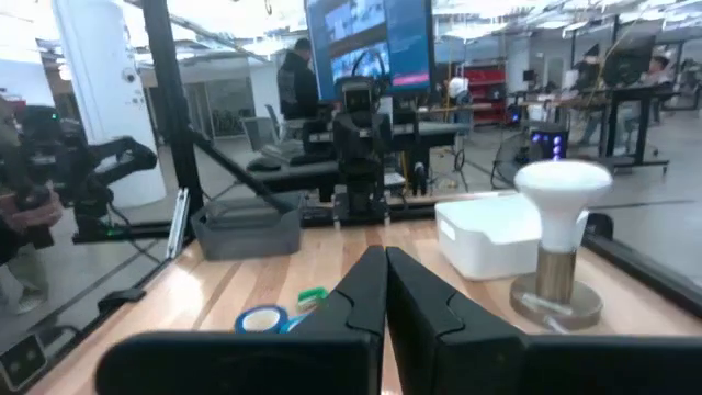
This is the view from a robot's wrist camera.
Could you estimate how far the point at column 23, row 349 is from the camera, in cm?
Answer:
Close to 36.6 centimetres.
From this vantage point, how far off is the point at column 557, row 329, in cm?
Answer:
Estimated at 38.5 centimetres.
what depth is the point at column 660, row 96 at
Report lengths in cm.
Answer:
Approximately 374.0 centimetres.
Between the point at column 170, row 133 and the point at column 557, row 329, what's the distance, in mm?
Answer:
They're about 734 millimetres apart.
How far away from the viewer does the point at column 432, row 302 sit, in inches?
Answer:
2.7 inches from the camera.
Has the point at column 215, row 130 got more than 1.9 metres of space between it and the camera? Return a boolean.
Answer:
True
